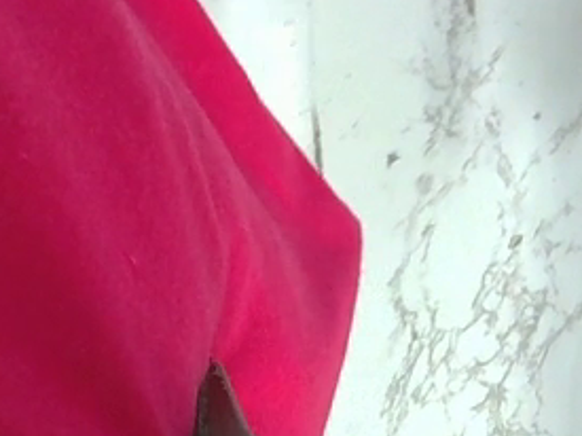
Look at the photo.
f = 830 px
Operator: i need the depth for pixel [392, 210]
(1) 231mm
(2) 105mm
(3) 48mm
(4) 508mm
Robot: (4) 508mm
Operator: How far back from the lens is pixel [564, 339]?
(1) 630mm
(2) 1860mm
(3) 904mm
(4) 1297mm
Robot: (1) 630mm
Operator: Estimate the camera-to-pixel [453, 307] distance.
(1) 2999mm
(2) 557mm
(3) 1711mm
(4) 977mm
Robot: (2) 557mm
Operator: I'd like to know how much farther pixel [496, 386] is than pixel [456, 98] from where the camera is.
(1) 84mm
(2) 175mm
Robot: (1) 84mm
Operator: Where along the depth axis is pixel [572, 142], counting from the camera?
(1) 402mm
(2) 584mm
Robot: (2) 584mm
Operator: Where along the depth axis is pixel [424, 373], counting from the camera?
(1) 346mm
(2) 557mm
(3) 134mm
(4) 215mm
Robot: (2) 557mm
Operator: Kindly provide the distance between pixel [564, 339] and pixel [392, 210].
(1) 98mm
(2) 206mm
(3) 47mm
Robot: (2) 206mm
